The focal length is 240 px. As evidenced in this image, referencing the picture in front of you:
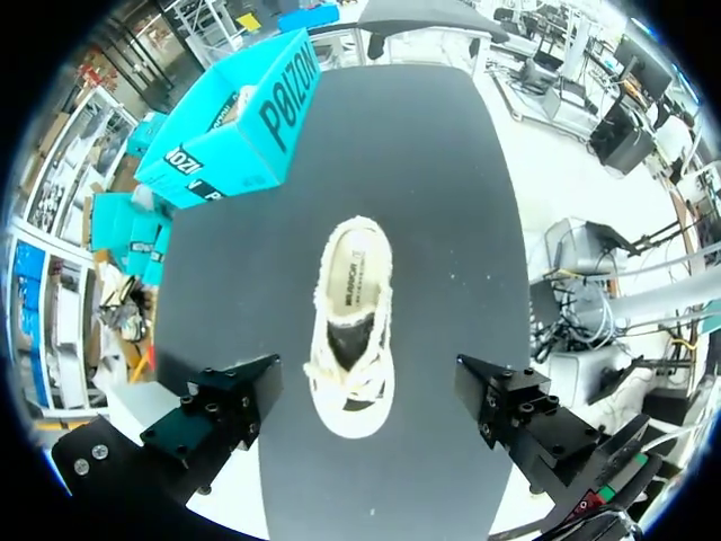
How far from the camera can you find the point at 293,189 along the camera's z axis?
360 millimetres

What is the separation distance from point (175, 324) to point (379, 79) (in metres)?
0.68

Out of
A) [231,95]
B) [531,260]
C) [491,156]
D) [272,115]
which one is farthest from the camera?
[531,260]

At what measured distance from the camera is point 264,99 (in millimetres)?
254

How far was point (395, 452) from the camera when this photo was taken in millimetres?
253

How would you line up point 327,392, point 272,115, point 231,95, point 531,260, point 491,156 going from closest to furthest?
point 327,392, point 272,115, point 491,156, point 231,95, point 531,260

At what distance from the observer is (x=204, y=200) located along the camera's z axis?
0.38 metres

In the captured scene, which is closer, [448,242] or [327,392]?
[327,392]

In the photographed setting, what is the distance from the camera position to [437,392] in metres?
0.27

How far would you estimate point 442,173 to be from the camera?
33.2cm

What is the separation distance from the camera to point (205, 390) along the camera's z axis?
2.40 inches

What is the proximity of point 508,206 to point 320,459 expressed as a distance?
1.524ft

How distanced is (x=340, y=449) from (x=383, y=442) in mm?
60

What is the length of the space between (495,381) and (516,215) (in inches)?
12.75

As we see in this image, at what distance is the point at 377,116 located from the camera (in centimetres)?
37.6

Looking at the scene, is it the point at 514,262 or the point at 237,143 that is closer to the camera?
the point at 237,143

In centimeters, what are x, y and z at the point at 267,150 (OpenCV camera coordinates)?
(-15.0, -19.1, 30.0)

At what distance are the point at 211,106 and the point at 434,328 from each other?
711 mm

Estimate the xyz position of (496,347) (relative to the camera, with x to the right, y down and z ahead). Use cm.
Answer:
(16.7, 9.2, 26.8)

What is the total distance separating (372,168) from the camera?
0.35 meters

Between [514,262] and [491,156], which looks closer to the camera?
[514,262]

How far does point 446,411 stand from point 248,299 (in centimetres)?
32.2

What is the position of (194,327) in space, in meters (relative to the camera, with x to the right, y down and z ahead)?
(-0.305, 0.089, 0.333)
